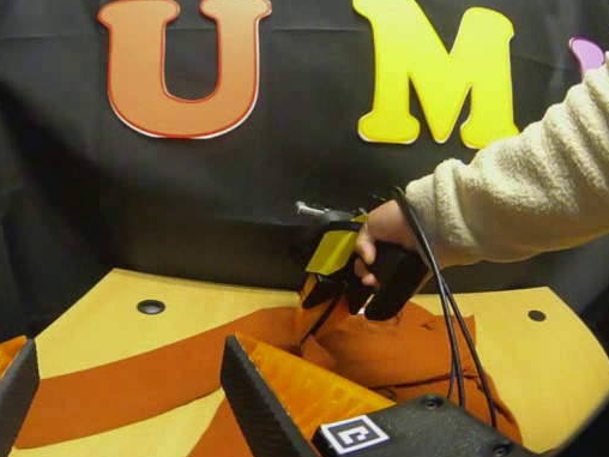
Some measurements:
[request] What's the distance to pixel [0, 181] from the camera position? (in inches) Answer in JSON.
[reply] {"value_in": 22.7}
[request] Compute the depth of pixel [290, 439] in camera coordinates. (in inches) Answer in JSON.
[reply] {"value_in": 3.5}
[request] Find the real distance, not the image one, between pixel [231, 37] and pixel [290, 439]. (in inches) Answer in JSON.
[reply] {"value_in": 26.7}
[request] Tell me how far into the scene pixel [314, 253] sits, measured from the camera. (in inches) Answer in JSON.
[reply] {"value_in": 16.2}
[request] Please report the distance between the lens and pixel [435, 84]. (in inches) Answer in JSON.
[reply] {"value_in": 24.8}
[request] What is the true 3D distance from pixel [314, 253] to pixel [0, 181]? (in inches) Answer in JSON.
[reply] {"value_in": 25.2}
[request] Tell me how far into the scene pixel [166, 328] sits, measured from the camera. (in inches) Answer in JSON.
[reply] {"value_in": 23.4}
